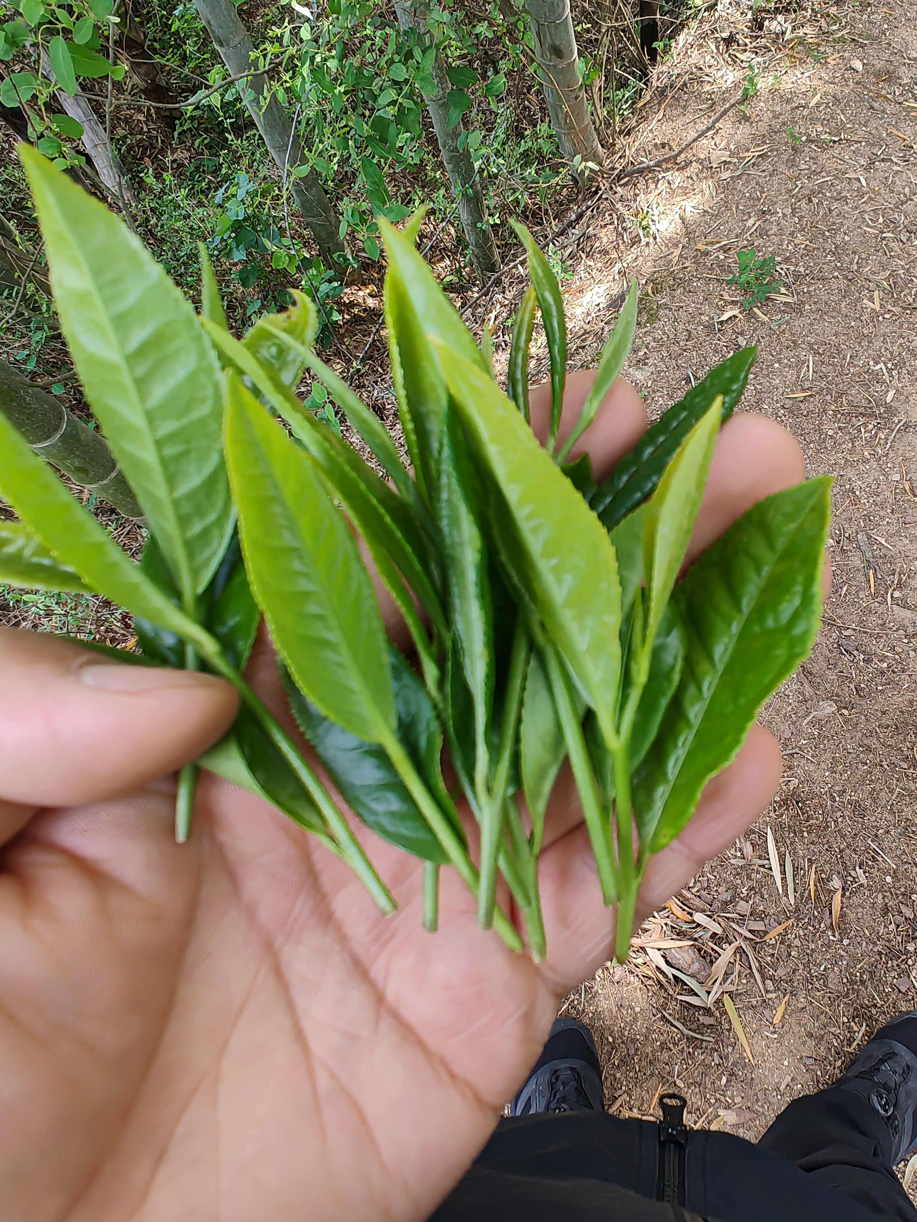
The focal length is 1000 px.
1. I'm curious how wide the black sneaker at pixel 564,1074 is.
0.100m
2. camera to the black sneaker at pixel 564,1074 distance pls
0.987m
